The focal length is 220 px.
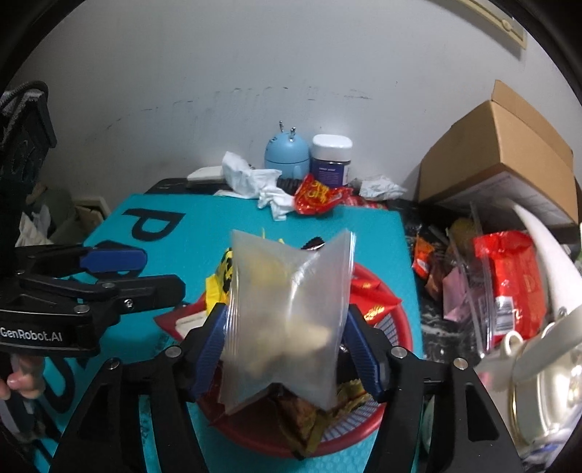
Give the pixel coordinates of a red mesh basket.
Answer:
(394, 329)

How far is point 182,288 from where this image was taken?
0.12 metres

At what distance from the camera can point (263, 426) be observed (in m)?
0.11

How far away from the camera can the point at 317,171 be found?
0.36 m

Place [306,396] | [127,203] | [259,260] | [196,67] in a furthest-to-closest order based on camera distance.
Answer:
1. [127,203]
2. [196,67]
3. [259,260]
4. [306,396]

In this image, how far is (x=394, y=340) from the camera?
15.1 centimetres

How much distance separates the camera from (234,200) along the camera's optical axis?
0.39 meters

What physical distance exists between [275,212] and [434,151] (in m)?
0.28

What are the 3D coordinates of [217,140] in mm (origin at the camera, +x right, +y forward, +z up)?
(-148, 426, 232)

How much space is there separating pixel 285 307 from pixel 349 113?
0.36m

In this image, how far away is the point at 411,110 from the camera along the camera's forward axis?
0.957 ft

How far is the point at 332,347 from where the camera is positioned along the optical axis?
0.325ft

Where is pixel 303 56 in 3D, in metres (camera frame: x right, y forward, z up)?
(0.028, 0.277, 0.328)

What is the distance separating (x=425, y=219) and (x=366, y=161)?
154 mm

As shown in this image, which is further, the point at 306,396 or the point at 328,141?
the point at 328,141

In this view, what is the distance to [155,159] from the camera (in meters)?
0.49

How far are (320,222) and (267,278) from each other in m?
0.23

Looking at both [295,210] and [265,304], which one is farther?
[295,210]
